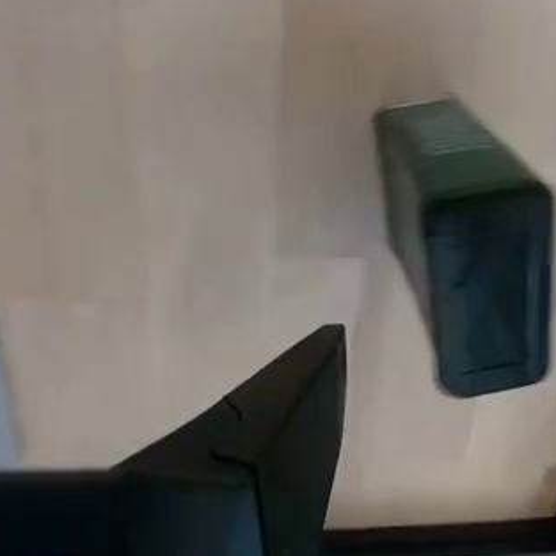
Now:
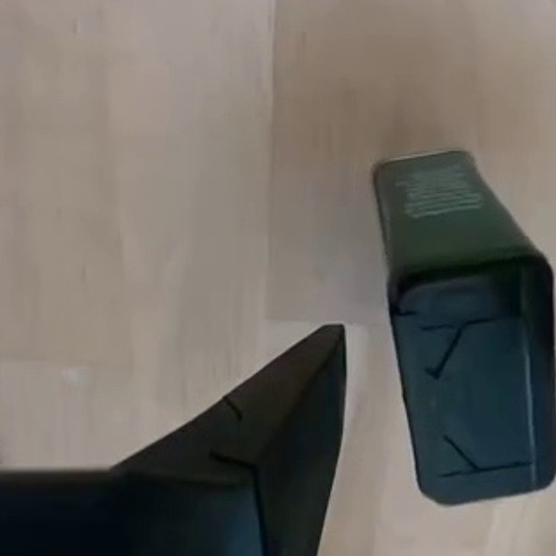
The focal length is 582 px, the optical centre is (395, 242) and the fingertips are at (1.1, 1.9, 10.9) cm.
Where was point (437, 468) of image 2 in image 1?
[457, 367]
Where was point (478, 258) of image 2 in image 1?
[495, 188]
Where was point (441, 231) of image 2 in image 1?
[460, 166]
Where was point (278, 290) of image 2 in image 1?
[284, 231]
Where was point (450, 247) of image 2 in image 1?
[469, 179]
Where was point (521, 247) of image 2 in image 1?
[531, 179]
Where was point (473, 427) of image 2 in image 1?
[485, 331]
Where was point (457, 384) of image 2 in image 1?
[474, 295]
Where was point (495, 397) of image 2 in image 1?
[504, 305]
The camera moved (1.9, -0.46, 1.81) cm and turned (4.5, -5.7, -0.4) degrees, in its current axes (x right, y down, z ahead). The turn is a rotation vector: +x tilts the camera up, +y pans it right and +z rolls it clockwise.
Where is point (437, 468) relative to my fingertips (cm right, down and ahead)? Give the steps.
In image 1: (457, 367)
Lens distortion: small
With the camera's turn undone = (457, 367) rotated by (-4.5, 5.7, 0.4) degrees = (517, 419)
Parallax in x = 517 - 437 = 80 px
Pixels from centre = 517 - 395 = 122 px
Depth = (focal length * move right - pixels from centre * move ahead) / parallax = (582 * 1.9 - 122 * 1.81) / 80 = (1105.8 - 220.82) / 80 = 884.98 / 80 = 11.1 cm
Right of the camera = (x - centre x) * depth / focal length = (437 - 395) * 11.1 / 582 = 0.8 cm
Down from the camera = (y - centre y) * depth / focal length = (468 - 242) * 11.1 / 582 = 4.3 cm
From the fingertips = (right, down, depth) - fingertips = (0.8, 4.3, 11.1) - (1.1, 1.9, 10.9) = (-0.3, 2.4, 0.2) cm
Is that point where the fingertips would close? no
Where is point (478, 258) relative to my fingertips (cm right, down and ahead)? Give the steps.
In image 1: (495, 188)
Lens distortion: small
With the camera's turn undone = (495, 188) rotated by (-4.5, 5.7, 0.4) degrees = (556, 234)
Parallax in x = 556 - 478 = 78 px
Pixels from centre = 556 - 395 = 161 px
Depth = (focal length * move right - pixels from centre * move ahead) / parallax = (582 * 1.9 - 161 * 1.81) / 78 = (1105.8 - 291.41) / 78 = 814.39 / 78 = 10.4 cm
Right of the camera = (x - centre x) * depth / focal length = (478 - 395) * 10.4 / 582 = 1.5 cm
Down from the camera = (y - centre y) * depth / focal length = (258 - 242) * 10.4 / 582 = 0.3 cm
From the fingertips = (right, down, depth) - fingertips = (1.5, 0.3, 10.4) - (1.1, 1.9, 10.9) = (0.4, -1.6, -0.5) cm
Is that point where the fingertips would close? maybe
